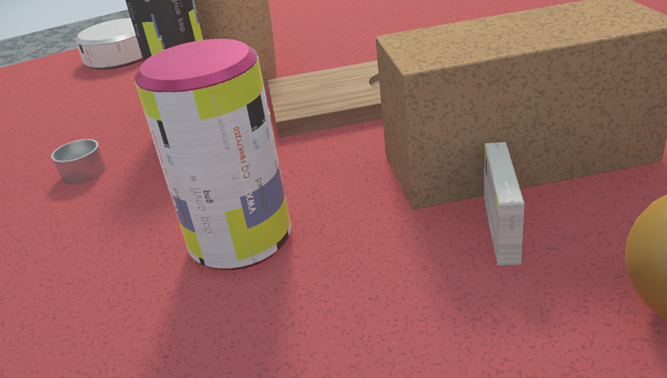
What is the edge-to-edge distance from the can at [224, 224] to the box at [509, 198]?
12.2 centimetres
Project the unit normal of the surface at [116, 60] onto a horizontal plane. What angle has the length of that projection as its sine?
90°
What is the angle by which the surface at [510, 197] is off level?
0°
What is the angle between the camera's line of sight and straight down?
58°
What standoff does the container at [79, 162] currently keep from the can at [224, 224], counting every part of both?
13.1 centimetres
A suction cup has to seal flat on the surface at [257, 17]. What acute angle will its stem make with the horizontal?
1°
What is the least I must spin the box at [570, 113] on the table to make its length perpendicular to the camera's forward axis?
9°
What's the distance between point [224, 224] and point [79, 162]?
19.0 centimetres
